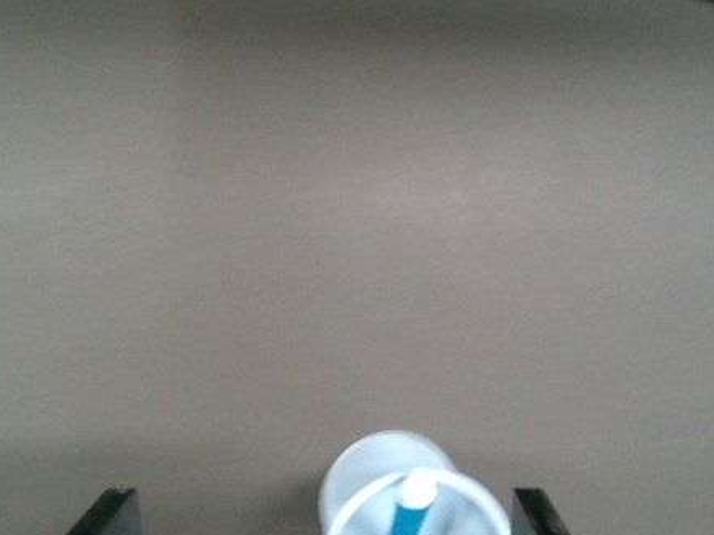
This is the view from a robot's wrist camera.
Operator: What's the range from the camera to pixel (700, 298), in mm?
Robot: 403 mm.
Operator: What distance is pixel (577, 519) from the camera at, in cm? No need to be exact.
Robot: 39 cm.
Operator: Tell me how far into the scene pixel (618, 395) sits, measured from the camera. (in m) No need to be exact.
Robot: 0.40 m.
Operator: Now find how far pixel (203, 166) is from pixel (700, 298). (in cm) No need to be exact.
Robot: 32 cm.
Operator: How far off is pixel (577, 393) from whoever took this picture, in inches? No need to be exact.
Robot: 15 in.
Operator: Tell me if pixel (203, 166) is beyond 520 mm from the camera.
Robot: No.
